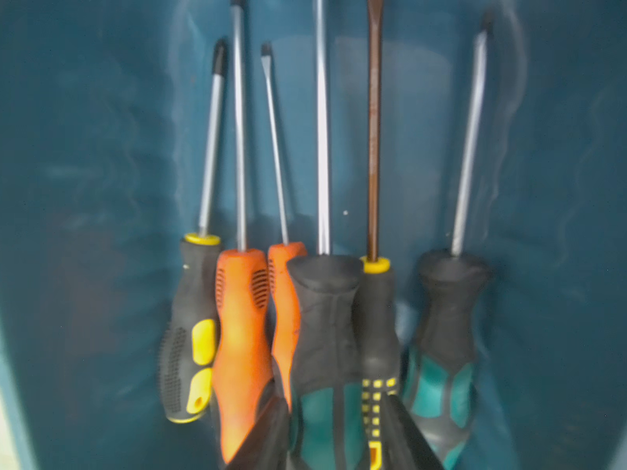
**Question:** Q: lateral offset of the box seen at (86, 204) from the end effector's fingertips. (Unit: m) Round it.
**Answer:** From here, 0.08 m to the left.

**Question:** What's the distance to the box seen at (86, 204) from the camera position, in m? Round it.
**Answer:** It's about 0.08 m away.

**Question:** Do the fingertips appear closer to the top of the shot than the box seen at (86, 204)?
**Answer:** No.

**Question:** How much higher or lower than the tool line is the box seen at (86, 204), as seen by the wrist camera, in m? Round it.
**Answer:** Shift 0.06 m up to line up.

